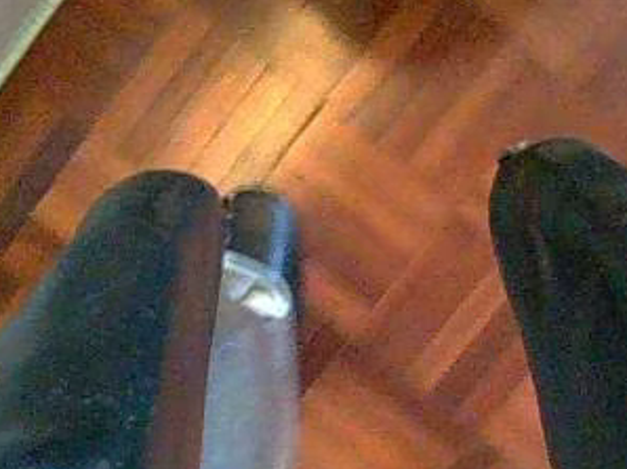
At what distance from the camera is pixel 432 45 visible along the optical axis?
61.3 centimetres

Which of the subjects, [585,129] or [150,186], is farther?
[585,129]

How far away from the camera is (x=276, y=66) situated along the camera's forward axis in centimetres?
62.3

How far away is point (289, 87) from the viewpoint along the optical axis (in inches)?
24.62

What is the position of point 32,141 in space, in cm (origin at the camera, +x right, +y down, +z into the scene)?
(-20.4, -6.7, 63.4)

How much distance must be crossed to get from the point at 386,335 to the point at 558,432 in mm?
562

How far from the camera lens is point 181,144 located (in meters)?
0.63

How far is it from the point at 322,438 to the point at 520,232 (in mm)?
583

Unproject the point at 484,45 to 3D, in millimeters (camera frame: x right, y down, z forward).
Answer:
(124, -136, 611)

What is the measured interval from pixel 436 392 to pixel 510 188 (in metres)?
0.56

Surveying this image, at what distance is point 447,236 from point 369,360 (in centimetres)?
11.1

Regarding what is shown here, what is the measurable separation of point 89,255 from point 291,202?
1.827 feet

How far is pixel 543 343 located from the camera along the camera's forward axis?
87 millimetres

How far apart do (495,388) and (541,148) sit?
1.863 feet

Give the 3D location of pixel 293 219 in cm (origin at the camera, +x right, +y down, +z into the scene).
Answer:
(-1.4, -1.0, 62.2)

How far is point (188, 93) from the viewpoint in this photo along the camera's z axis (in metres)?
0.63

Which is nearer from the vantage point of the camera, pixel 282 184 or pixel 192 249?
pixel 192 249

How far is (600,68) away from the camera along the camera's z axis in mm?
611

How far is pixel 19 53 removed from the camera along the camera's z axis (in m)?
0.61

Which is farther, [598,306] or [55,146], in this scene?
[55,146]

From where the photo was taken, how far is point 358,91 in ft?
2.04
